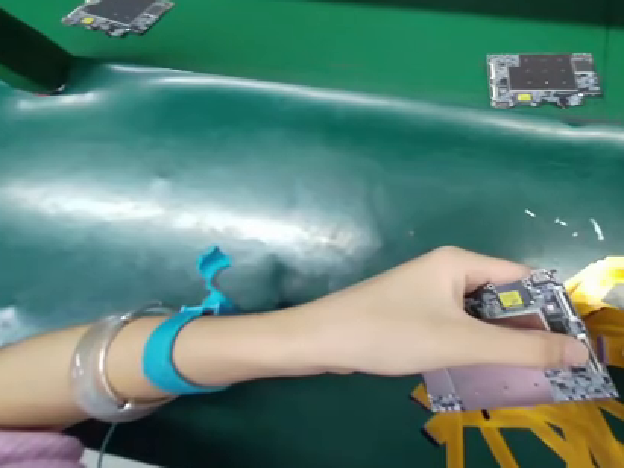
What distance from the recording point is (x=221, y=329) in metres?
0.268

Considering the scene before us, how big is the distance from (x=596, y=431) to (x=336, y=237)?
0.713 ft

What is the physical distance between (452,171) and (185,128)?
0.229m

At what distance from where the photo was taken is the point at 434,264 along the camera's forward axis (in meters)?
0.249

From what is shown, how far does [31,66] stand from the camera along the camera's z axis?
1.340 feet

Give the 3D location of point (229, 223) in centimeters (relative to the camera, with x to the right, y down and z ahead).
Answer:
(-6.0, -1.3, 39.5)

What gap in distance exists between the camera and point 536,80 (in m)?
0.345

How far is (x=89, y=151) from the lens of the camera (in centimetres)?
43.7

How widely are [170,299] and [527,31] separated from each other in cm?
40.9

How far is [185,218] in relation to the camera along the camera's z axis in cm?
40.5

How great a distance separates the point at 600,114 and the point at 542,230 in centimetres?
13.2

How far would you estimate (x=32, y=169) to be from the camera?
0.451 metres

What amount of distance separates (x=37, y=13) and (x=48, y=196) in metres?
0.267

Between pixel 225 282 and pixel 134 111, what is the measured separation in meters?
0.208

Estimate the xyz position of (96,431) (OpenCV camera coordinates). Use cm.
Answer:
(-12.4, 14.8, 39.3)

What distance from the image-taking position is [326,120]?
0.382m

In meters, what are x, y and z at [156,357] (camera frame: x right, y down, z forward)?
(-0.069, 0.070, 0.281)

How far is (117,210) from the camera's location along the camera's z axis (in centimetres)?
42.3
